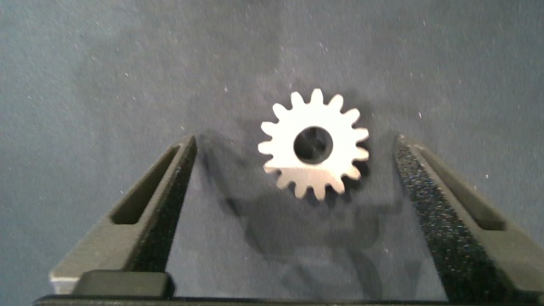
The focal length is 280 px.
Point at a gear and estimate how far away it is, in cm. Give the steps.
Position in the image: (321, 173)
Opposite edges: (280, 173), (353, 108)
Size in pixels = sqrt((353 - 280)^2 + (173 - 108)^2) = 98 px
Actual size: about 3.7 cm
Distance from the camera = focal length * actual size / size in pixels = 280 * 3.7 / 98 = 10.6 cm
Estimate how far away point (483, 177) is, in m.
0.129
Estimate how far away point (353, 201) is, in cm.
13.3
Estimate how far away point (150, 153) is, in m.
0.135
